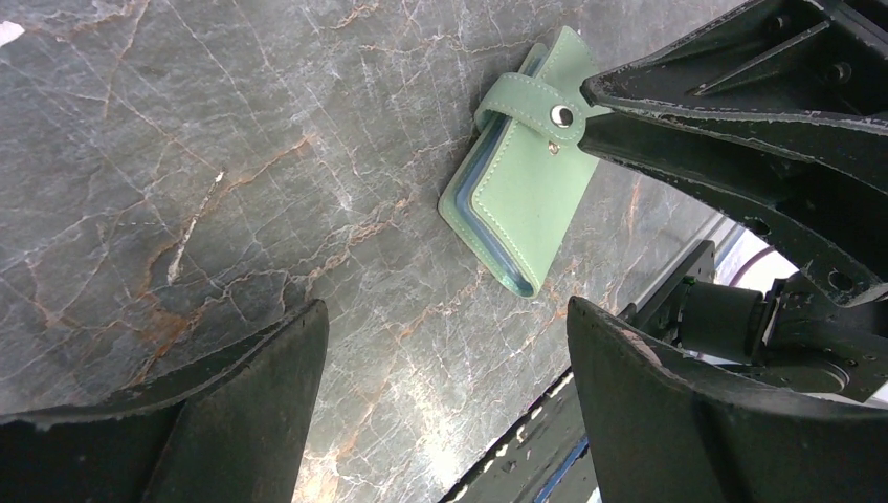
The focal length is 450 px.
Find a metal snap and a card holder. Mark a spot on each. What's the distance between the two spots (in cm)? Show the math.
Metal snap: pixel (562, 115), depth ≈ 18.1 cm
Card holder: pixel (516, 188), depth ≈ 18.4 cm
Difference across the image ≈ 3.4 cm
Depth difference = 18.4 - 18.1 = 0.3 cm
Straight-line distance = √(difference across the image² + depth difference²) = √(3.4² + 0.3²) = 3.4 cm
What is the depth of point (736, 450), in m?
0.060
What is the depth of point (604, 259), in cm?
30.4
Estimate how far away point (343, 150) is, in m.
0.153
